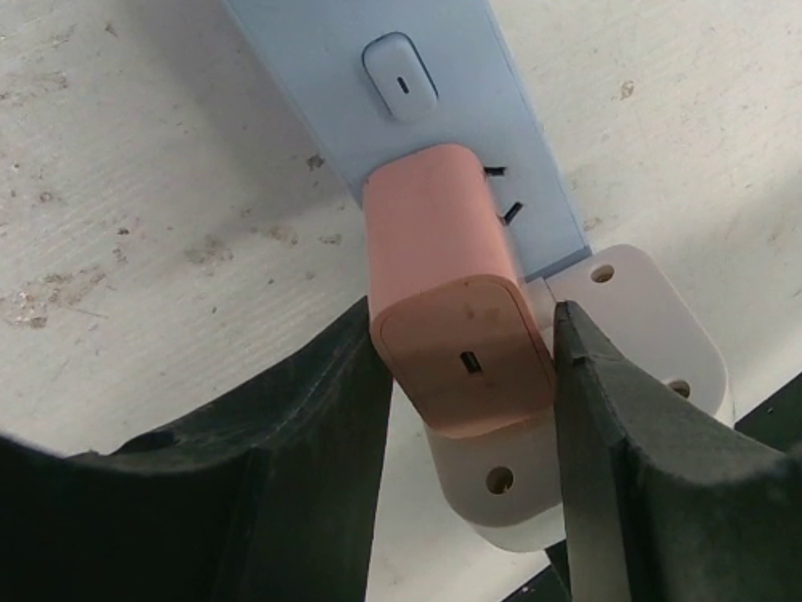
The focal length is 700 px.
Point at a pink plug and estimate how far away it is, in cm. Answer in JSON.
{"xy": [454, 323], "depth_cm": 12.1}
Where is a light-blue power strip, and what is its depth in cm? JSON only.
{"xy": [368, 0], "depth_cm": 12.5}
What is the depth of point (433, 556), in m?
0.26
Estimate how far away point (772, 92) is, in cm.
23.9
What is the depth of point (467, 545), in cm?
27.0
